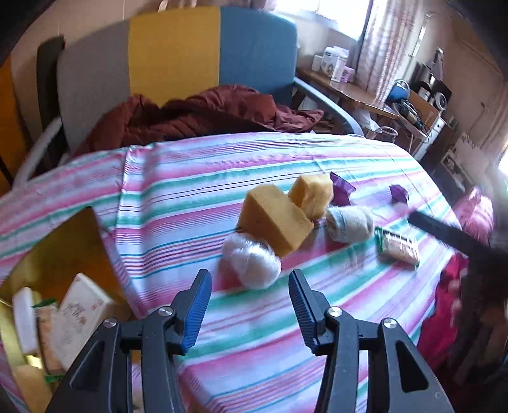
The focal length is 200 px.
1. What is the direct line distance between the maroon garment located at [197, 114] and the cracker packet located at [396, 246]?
49.2 cm
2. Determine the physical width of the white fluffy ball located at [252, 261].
4.3 cm
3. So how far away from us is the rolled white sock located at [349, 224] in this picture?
23.5 cm
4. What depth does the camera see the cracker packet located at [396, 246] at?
25.0 cm
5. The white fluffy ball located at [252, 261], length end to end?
7.0 cm
